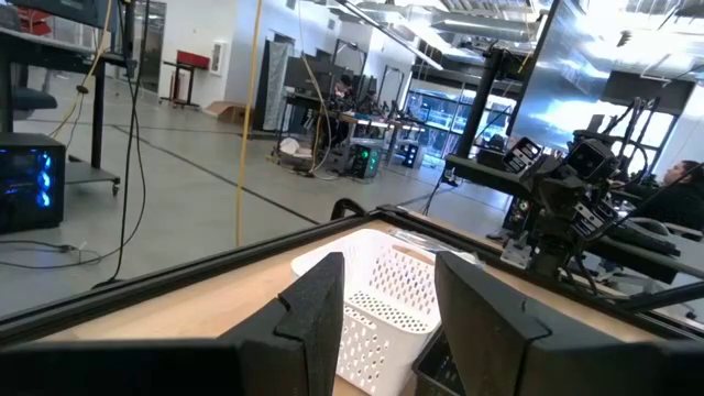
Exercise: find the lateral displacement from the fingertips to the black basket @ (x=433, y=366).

Right by 6.4 cm.

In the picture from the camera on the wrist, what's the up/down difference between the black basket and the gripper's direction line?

Down by 20.6 cm.

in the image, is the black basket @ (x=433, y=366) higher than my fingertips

No.

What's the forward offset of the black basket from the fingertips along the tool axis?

16.6 cm.

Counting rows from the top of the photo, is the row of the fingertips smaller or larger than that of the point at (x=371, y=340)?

Smaller.

